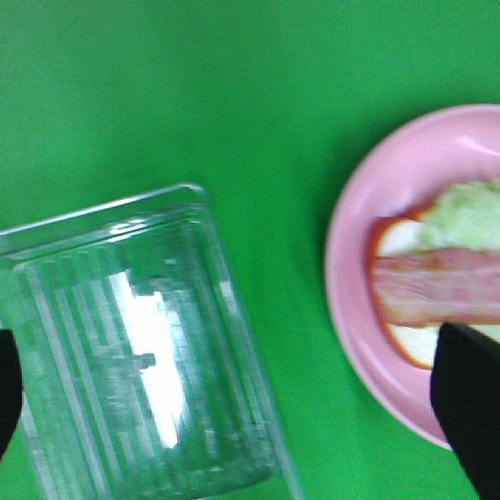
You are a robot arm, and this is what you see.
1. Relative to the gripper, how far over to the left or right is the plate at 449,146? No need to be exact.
14 cm right.
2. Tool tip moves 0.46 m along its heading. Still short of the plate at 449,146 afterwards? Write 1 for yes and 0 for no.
0
